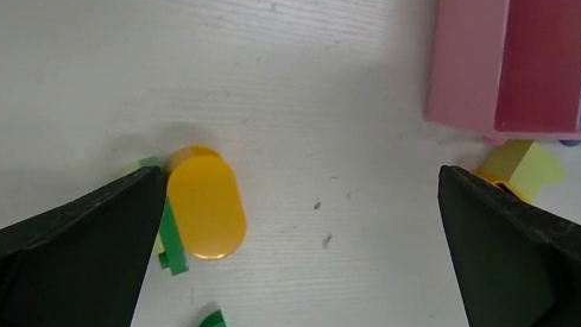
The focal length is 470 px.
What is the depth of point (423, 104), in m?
0.34
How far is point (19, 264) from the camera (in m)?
0.08
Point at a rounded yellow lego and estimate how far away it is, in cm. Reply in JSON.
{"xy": [202, 188], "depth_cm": 26.1}
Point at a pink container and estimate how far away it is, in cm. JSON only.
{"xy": [482, 45], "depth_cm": 28.7}
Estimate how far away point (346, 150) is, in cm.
32.6
